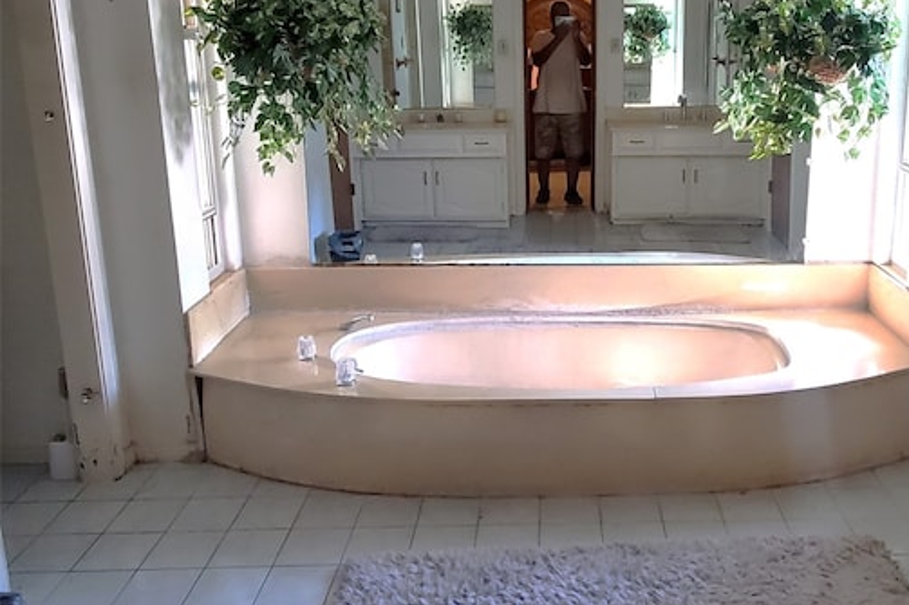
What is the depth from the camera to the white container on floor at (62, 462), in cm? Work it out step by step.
Edge pixels: (62, 440), (62, 480)
Physical size across the line of sight: about 13.5 cm
Apparent size = 480 - 440 = 40 px
Focal length: about 880 px
Distance from the camera = focal length * physical size / apparent size = 880 * 13.5 / 40 = 297.0 cm
